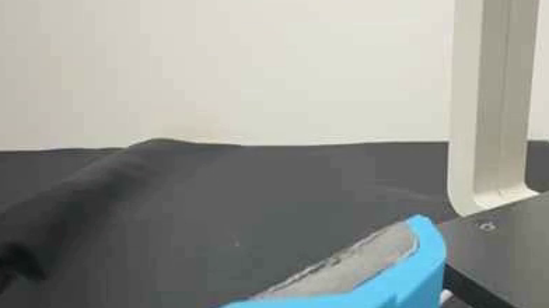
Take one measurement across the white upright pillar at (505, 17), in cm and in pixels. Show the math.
True size: about 4.4 cm
Edges: (454, 15), (536, 19)
Size in pixels = sqrt((536 - 454)^2 + (19 - 15)^2) = 82 px
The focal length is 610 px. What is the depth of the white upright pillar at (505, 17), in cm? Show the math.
Depth = focal length * true size / size in pixels = 610 * 4.4 / 82 = 32.7 cm
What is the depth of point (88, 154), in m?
1.057
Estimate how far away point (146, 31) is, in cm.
100.7
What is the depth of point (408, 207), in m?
0.777
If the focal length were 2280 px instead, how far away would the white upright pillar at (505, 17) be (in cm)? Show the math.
Depth = focal length * true size / size in pixels = 2280 * 4.4 / 82 = 122.3 cm
